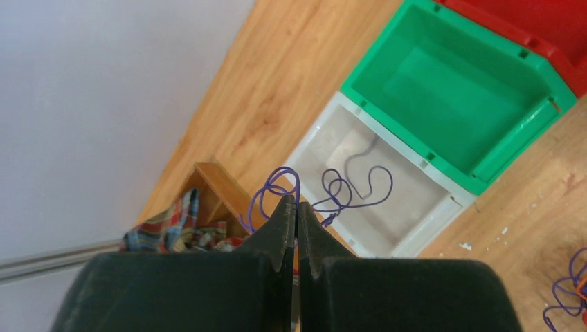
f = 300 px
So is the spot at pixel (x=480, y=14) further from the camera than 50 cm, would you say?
No
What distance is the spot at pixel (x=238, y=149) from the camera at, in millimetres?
Approx. 515 mm
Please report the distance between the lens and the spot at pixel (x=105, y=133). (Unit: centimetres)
Approx. 48 cm
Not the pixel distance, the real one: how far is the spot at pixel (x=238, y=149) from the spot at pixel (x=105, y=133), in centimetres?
Approx. 21 cm
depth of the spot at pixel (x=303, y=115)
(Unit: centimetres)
Approx. 45 cm
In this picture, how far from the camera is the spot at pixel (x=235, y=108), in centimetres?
Approx. 52 cm
